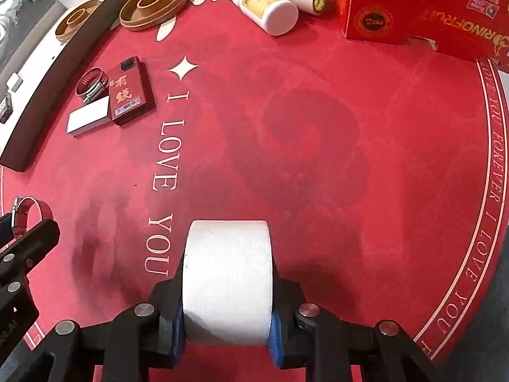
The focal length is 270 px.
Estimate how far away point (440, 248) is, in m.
0.127
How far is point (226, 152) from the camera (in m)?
0.177
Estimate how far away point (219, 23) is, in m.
0.219
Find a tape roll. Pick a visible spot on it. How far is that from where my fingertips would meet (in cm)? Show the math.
Where the fingertips would meet: pixel (229, 264), depth ≈ 12.9 cm
Tape roll: pixel (228, 257), depth ≈ 8.6 cm
Ahead = object depth - fingertip depth = 8.6 - 12.9 = -4.3 cm
Right of the fingertips ≈ -0.1 cm
Down from the fingertips ≈ -1.5 cm
Straight-line distance = sqrt(ahead^2 + right^2 + down^2) = sqrt((-4.3)^2 + (-0.1)^2 + (-1.5)^2) = 4.6 cm
